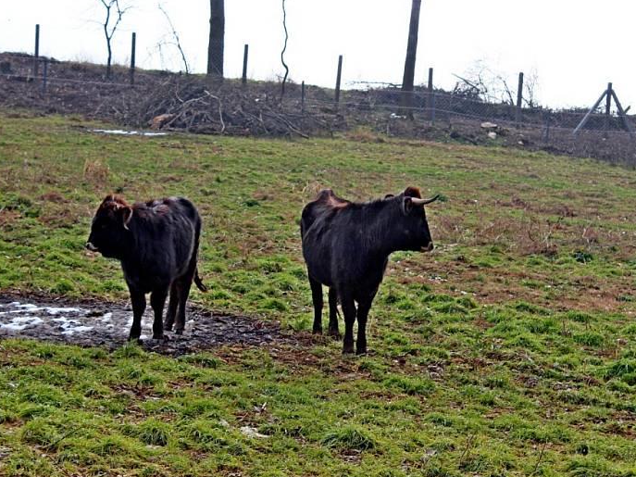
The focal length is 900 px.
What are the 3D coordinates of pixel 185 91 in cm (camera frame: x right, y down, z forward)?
(-431, -479, 2949)

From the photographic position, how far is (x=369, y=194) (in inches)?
738

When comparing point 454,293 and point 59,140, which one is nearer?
point 454,293

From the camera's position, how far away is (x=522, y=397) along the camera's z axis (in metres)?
8.08

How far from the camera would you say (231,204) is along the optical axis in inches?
673

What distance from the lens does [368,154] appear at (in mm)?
25567

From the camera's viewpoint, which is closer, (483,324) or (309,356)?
(309,356)

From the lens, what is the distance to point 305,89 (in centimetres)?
3469

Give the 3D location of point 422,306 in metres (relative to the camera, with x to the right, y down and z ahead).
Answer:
(1.32, 0.85, 11.34)

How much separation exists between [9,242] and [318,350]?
5886 millimetres

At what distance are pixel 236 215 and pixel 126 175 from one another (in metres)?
3.48

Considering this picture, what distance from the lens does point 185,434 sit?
6554mm

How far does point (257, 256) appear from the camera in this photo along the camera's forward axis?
44.7 feet

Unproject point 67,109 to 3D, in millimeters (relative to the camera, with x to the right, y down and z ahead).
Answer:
(-7816, -4010, 28288)

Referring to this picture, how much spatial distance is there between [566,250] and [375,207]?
6.34 m

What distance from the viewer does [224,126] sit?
27556 mm

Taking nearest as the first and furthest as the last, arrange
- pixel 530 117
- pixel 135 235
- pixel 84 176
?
pixel 135 235, pixel 84 176, pixel 530 117

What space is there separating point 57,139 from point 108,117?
5810mm

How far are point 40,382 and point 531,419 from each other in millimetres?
4059

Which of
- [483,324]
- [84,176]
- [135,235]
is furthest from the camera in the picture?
[84,176]

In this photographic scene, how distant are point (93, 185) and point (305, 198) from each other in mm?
4099

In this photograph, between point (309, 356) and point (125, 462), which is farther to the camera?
point (309, 356)

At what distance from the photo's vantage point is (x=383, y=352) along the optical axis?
371 inches
